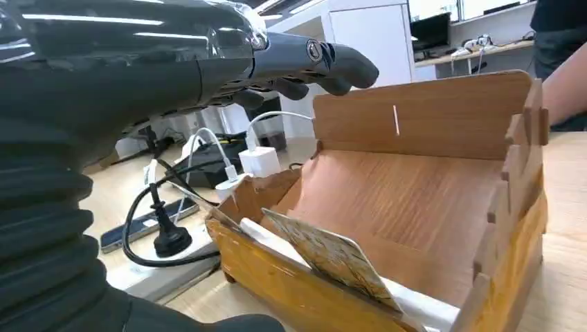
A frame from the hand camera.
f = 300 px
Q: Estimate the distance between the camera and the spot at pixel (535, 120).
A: about 0.173 meters
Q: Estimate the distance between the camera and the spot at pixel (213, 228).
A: about 0.241 meters
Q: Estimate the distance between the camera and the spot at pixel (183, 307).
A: about 0.260 meters
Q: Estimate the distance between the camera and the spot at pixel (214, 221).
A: about 0.241 meters
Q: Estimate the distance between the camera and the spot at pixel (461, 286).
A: about 0.160 meters
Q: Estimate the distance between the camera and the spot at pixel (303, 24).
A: about 0.434 meters
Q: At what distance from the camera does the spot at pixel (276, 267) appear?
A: about 0.177 meters
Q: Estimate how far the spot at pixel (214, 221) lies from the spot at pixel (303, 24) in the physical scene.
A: about 0.328 meters
